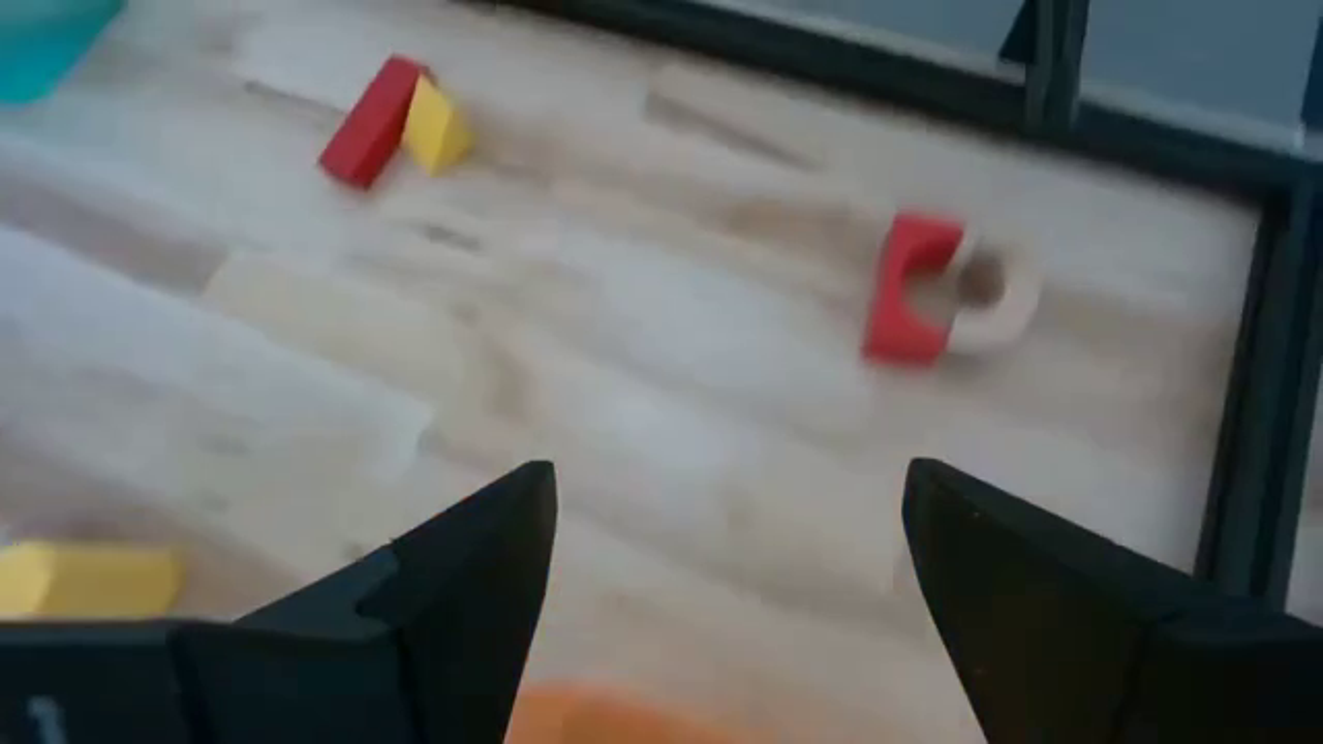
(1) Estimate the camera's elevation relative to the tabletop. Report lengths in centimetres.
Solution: 29.6cm
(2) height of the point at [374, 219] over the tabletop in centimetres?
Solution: 0.0cm
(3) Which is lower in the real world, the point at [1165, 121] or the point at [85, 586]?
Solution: the point at [1165, 121]
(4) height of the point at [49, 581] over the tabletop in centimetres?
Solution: 5.9cm
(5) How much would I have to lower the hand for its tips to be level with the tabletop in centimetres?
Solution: 18.7cm
